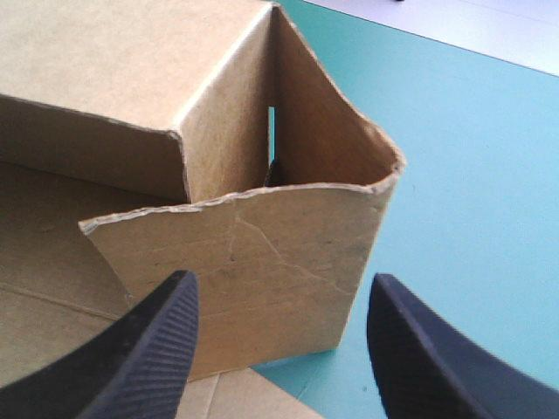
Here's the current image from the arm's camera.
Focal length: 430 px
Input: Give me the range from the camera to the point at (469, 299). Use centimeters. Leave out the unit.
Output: 30.8
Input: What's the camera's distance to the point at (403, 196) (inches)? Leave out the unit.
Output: 14.2
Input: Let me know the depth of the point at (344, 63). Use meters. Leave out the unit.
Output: 0.461
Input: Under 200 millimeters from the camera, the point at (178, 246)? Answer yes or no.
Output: yes
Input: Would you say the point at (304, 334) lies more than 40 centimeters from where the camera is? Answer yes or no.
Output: no
